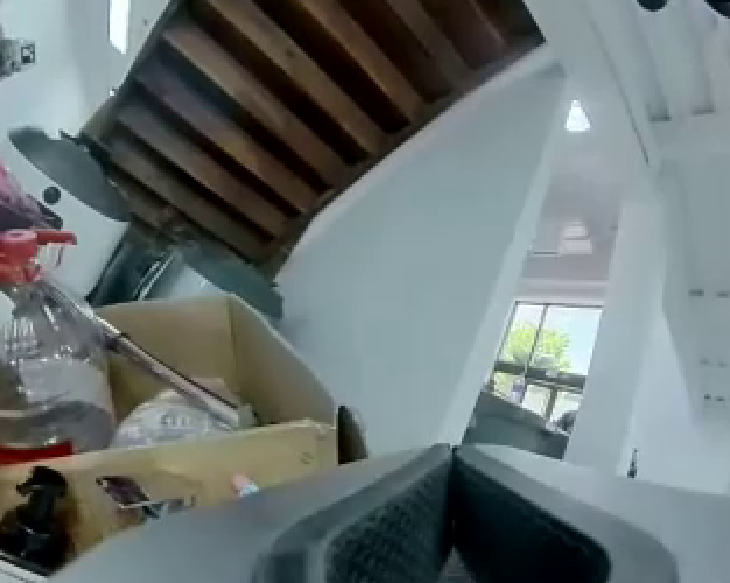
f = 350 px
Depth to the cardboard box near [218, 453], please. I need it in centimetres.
34.1 centimetres
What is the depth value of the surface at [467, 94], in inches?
58.4 inches
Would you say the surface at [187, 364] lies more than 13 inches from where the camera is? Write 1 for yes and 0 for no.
1
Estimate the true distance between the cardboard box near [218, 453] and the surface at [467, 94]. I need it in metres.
1.706 metres
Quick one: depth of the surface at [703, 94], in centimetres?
102.2 centimetres
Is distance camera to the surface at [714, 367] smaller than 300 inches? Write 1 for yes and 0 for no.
1
